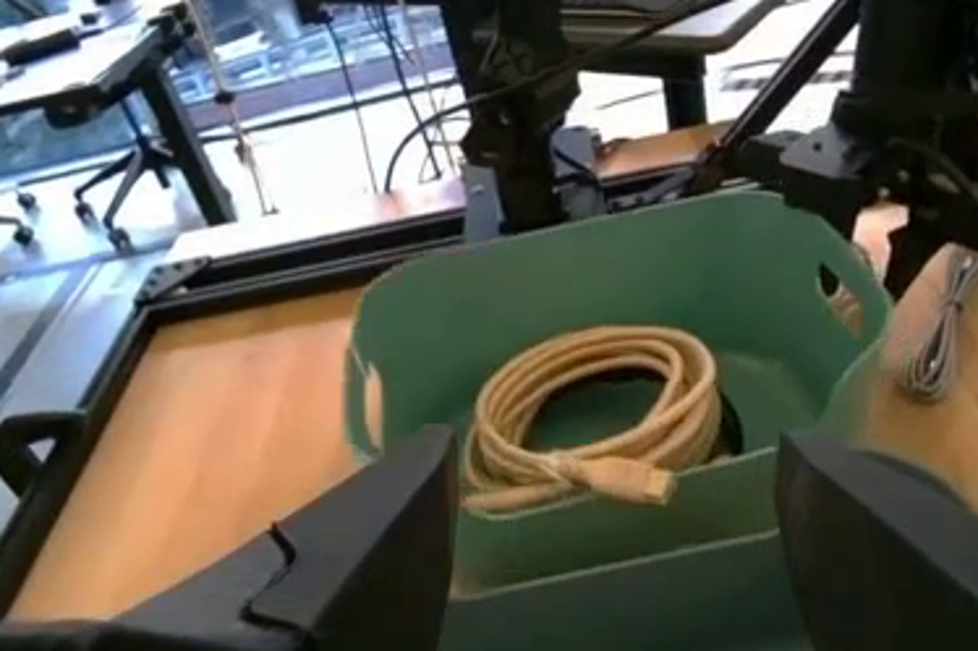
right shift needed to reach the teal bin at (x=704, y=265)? Yes
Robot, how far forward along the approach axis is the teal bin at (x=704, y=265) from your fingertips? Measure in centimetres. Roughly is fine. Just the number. 41
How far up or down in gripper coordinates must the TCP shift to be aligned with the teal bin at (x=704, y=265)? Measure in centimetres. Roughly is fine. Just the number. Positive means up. -9
